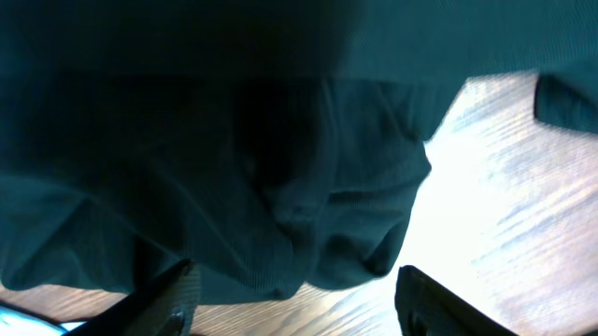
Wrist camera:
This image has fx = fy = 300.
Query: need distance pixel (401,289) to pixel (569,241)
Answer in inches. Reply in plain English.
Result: Best guess: 8.7 inches.
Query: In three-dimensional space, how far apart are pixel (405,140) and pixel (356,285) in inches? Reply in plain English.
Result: My estimate is 4.7 inches.
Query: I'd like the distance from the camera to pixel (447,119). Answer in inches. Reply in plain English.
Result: Estimated at 6.6 inches.
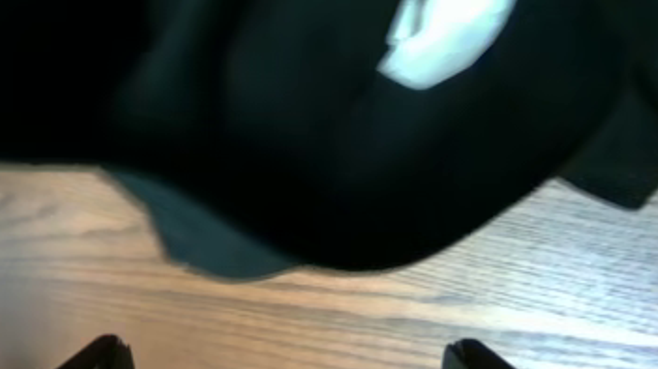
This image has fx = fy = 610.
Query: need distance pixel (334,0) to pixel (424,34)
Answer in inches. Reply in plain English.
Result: Best guess: 1.5 inches.
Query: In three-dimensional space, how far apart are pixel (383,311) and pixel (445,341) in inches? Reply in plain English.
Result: My estimate is 1.2 inches.
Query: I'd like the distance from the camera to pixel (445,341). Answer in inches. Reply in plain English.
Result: Estimated at 10.7 inches.
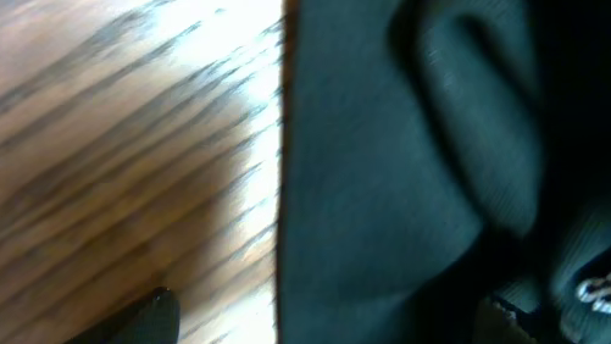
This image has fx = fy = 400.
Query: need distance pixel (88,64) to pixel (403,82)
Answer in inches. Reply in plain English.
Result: Best guess: 2.9 inches.
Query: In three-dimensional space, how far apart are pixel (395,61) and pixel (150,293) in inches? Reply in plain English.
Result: My estimate is 3.2 inches.
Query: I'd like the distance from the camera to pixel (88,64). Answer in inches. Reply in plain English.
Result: Estimated at 3.5 inches.
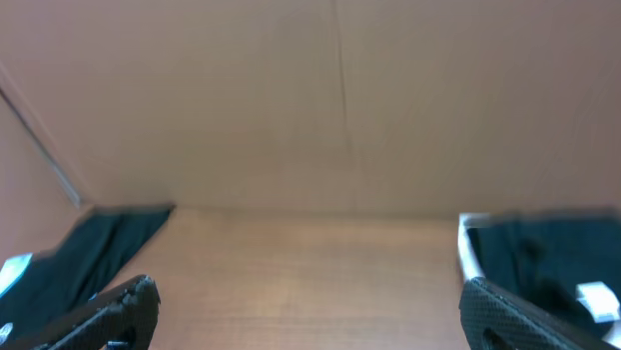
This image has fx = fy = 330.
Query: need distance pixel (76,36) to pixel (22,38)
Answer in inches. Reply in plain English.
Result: Best guess: 5.9 inches.
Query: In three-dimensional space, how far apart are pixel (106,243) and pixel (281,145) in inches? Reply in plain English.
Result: My estimate is 19.7 inches.
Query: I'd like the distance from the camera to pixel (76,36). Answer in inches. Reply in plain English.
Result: Estimated at 25.4 inches.
